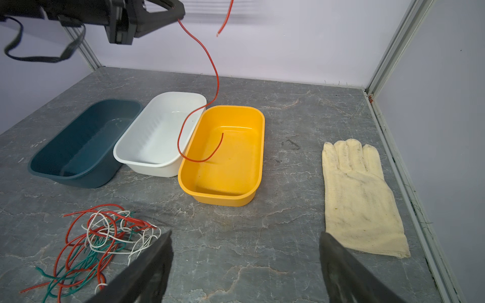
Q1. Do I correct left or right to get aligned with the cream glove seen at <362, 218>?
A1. Right

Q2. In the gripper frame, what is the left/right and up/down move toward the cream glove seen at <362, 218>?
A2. Right by 22.6 cm, down by 17.4 cm

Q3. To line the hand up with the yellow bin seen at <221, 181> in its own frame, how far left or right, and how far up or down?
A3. Left by 5.0 cm, down by 15.4 cm

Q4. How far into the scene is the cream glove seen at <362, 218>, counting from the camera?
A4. 32.4 cm

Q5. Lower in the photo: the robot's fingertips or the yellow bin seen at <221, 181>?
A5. The robot's fingertips

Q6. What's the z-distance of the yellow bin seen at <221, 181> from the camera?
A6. 38.6 cm

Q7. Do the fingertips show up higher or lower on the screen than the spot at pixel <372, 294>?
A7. Higher

